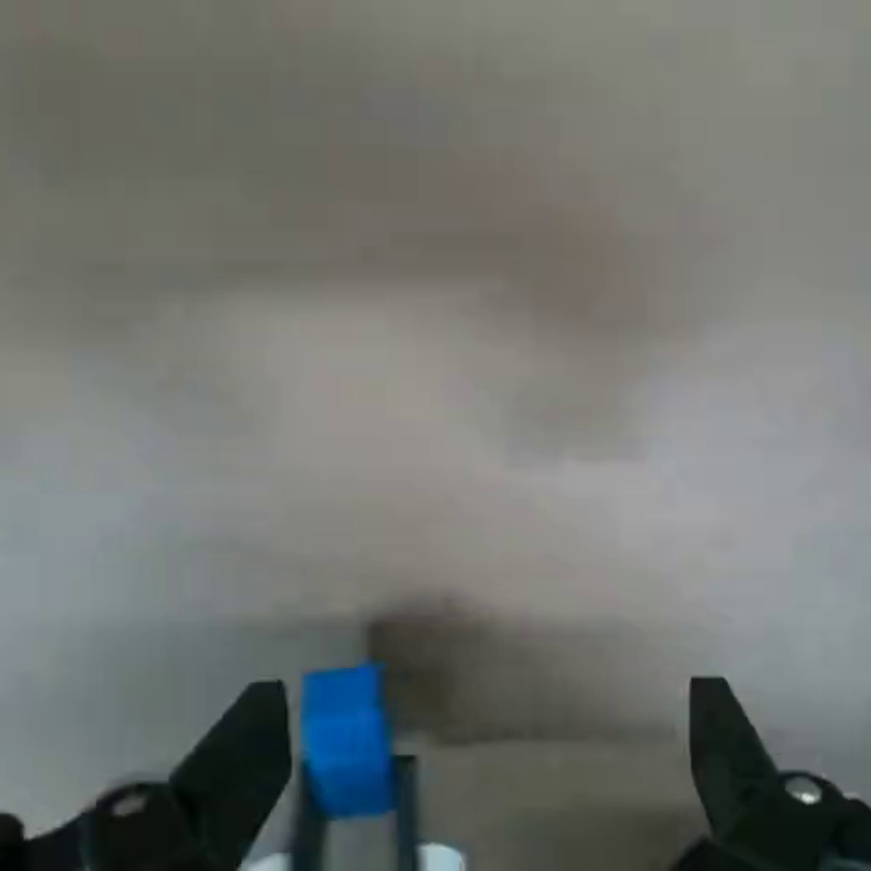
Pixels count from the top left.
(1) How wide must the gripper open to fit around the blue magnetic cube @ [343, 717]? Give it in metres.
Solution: 0.019 metres
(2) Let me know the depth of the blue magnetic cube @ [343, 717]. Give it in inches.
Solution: 6.1 inches
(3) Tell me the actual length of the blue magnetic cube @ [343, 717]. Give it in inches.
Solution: 1.3 inches
